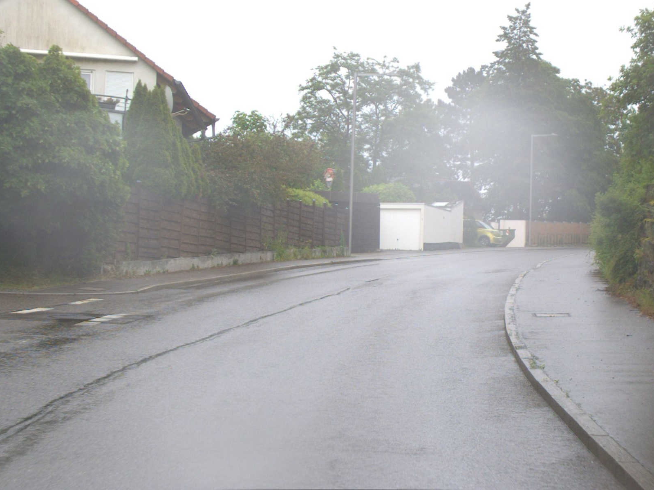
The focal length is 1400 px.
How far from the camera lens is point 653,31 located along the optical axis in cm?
1762

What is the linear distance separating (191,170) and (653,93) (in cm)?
2110

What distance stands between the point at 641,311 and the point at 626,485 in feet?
49.6

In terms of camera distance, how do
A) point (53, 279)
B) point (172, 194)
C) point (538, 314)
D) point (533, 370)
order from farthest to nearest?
point (172, 194) > point (53, 279) > point (538, 314) > point (533, 370)

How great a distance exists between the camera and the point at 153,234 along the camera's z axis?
34623mm

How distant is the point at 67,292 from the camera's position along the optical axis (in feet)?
88.4

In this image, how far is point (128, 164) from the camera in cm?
2986

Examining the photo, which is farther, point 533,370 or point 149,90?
point 149,90

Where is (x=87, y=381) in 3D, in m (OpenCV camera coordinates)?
(-2.26, 1.28, 13.25)

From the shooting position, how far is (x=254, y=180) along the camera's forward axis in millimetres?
43190

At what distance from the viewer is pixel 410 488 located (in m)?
8.28

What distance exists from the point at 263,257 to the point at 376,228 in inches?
972

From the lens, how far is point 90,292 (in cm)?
2715

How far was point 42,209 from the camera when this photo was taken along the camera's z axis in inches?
1112

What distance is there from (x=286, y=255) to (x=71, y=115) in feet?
72.4

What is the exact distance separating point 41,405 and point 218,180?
28.8 m

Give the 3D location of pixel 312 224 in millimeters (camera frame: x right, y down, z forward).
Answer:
(-532, -765, 53379)

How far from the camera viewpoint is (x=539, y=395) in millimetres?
12952

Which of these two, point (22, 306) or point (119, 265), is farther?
point (119, 265)

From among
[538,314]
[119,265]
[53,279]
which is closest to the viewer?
[538,314]

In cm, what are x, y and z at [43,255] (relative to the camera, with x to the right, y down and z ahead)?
(-602, 23, 2973)

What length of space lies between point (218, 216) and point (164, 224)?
516 cm

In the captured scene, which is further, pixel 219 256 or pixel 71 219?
pixel 219 256
